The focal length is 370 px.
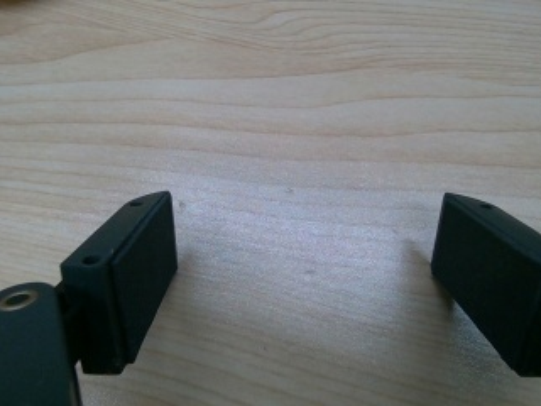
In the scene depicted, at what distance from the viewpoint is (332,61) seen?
5.49 inches

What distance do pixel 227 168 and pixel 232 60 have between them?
0.050 meters

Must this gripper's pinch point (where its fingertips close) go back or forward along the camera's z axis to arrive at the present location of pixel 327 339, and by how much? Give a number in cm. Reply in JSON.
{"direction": "back", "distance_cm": 2.0}

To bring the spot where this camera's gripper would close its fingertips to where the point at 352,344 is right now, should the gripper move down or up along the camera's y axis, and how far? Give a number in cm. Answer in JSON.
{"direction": "down", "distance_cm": 2.9}

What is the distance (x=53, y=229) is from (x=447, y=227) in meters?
0.107

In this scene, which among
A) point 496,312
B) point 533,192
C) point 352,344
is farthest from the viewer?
point 533,192

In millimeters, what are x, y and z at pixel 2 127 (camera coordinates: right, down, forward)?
(-92, -26, 126)

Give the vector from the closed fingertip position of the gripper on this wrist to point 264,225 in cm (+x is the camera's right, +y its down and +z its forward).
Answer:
(-1.2, 0.0, -0.5)

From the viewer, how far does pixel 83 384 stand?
0.086 m

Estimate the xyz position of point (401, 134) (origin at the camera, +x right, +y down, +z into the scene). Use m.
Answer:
(0.044, -0.023, 0.123)

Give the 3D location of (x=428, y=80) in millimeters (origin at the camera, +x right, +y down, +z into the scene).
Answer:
(59, -45, 135)

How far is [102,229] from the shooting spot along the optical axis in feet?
0.229

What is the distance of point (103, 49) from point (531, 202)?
0.526 feet

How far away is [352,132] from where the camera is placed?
12.3 cm

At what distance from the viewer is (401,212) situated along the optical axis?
10.9 cm

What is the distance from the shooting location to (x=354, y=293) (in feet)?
0.320

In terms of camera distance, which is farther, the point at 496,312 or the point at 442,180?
the point at 442,180

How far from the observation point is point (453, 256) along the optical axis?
0.269ft

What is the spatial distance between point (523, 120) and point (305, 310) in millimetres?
101

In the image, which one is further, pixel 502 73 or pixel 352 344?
pixel 502 73

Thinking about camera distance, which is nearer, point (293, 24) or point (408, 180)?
point (408, 180)

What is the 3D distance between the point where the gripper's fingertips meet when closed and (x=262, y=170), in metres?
0.021

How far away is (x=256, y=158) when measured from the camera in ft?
0.390

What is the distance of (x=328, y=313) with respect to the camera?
95 millimetres

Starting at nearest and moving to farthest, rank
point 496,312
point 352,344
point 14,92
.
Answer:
point 496,312 < point 352,344 < point 14,92

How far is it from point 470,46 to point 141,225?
0.143 m

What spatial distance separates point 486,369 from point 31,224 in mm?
129
